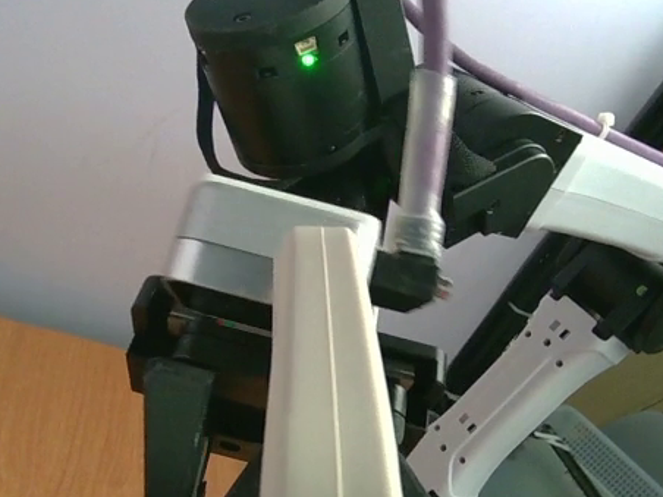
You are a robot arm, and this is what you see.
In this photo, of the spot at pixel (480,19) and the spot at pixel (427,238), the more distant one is the spot at pixel (480,19).
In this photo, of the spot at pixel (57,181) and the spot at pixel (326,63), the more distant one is the spot at pixel (57,181).
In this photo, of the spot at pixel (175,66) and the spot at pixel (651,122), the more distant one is the spot at pixel (651,122).
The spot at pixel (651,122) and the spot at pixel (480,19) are 257 mm apart.
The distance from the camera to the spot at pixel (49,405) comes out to 536 mm.
